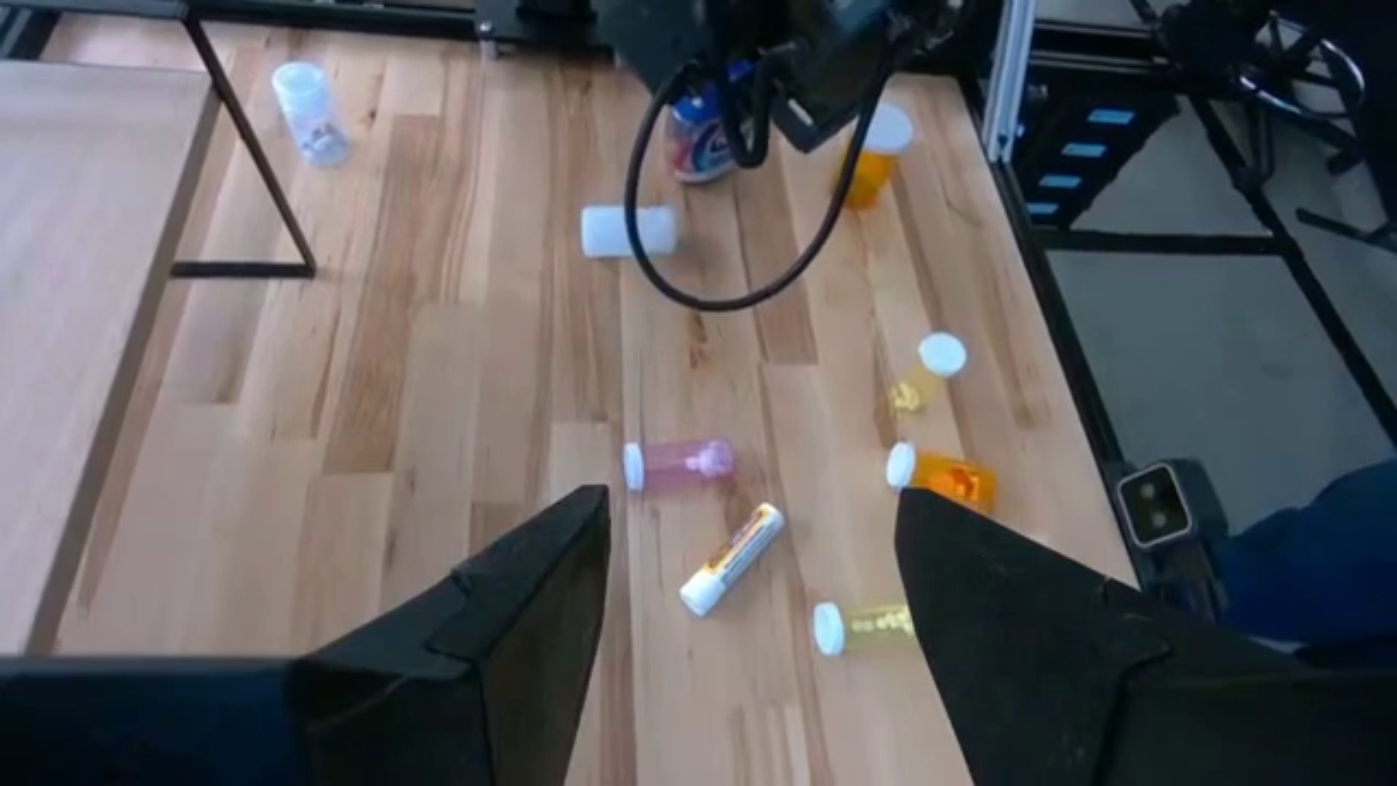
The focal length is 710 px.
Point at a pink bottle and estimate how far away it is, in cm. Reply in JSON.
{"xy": [671, 466], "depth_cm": 42.1}
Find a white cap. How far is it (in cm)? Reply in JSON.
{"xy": [826, 625], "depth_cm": 38.3}
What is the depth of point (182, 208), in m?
0.295
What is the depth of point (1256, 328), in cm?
169.5
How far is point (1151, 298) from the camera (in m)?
1.687
